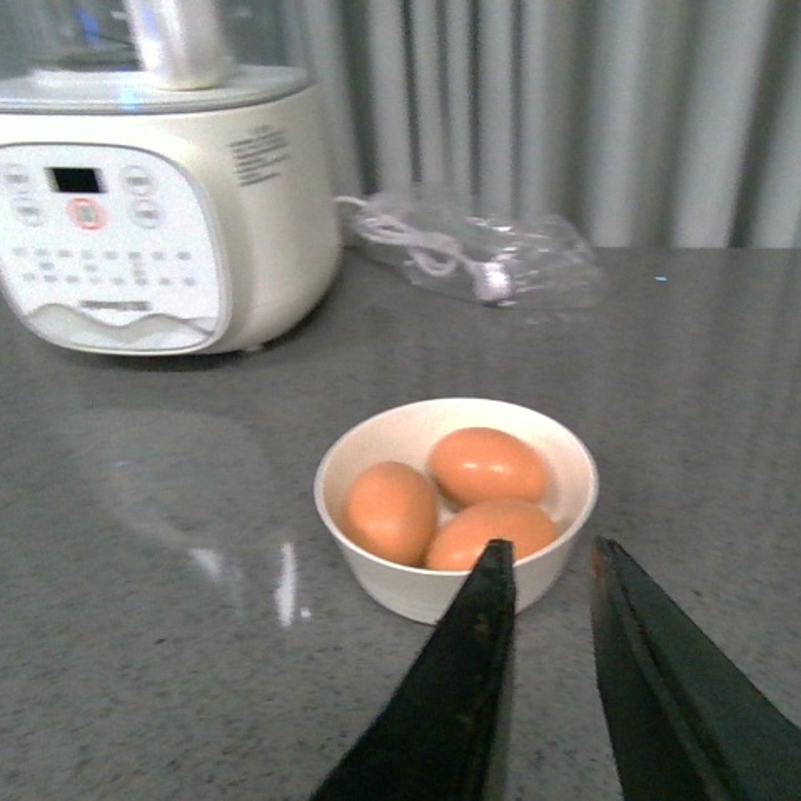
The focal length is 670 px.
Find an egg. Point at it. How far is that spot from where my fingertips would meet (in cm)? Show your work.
Where the fingertips would meet: at (536, 558), depth ≈ 10.0 cm
Egg: at (391, 501), depth ≈ 27.7 cm
Ahead = object depth − fingertip depth = 27.7 − 10.0 = 17.7 cm
Right of the fingertips ≈ -4.6 cm
Down from the fingertips ≈ 1.6 cm
Total distance = √(ahead² + right² + down²) = √(17.7² + (-4.6)² + 1.6²) = 18.4 cm
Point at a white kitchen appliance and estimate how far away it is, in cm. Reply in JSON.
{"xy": [146, 171], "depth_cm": 37.2}
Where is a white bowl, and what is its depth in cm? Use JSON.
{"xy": [403, 434], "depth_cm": 32.4}
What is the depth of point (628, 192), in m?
0.658
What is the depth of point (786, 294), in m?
0.576
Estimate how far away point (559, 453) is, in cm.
31.1
